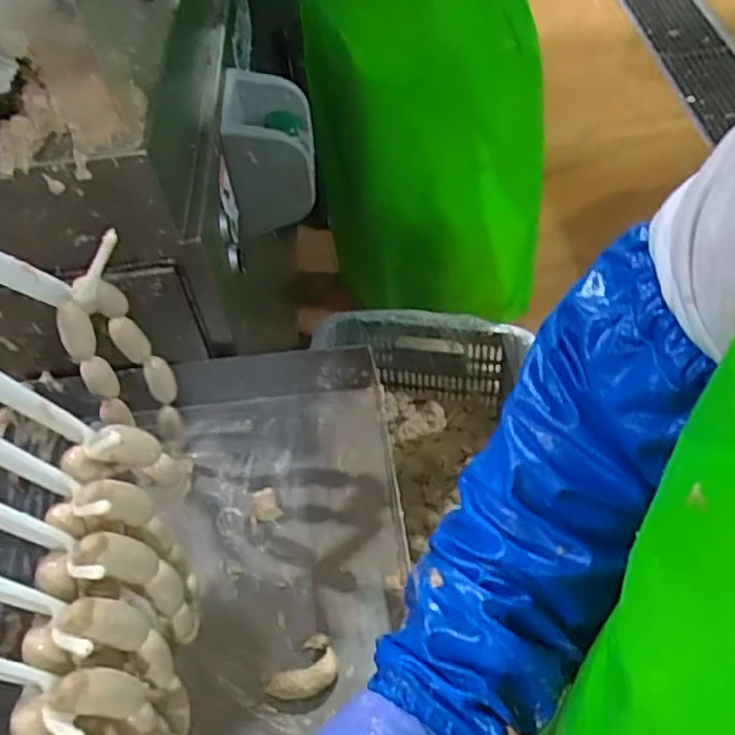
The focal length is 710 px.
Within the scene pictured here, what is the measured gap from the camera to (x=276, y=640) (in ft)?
2.211

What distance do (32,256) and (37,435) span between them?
0.233 m

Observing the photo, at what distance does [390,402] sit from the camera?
1186mm

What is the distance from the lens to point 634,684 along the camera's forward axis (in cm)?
26.4

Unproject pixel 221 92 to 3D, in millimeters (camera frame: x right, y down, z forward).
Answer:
(-181, -342, 886)

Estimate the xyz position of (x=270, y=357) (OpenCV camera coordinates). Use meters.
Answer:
(-0.109, -0.012, 0.805)

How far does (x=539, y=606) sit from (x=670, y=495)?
4.79 inches

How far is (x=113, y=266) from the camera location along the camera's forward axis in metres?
0.692

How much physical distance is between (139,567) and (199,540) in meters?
0.319

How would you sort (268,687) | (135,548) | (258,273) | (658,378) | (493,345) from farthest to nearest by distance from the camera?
(258,273), (493,345), (268,687), (135,548), (658,378)

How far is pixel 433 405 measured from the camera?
1.152 meters

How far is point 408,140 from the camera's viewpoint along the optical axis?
4.081 ft

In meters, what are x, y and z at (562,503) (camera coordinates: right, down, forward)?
(0.099, 0.069, 0.362)

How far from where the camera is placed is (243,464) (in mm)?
801

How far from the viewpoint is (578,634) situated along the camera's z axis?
0.383 meters

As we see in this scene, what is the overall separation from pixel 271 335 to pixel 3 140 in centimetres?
110.8

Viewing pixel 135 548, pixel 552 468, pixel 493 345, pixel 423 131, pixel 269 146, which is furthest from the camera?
pixel 423 131

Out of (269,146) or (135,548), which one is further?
(269,146)

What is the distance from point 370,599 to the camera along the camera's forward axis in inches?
27.31

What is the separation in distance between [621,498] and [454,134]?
1.015 metres

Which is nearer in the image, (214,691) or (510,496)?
(510,496)

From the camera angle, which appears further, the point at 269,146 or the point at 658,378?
the point at 269,146

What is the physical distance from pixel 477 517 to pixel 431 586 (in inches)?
1.73
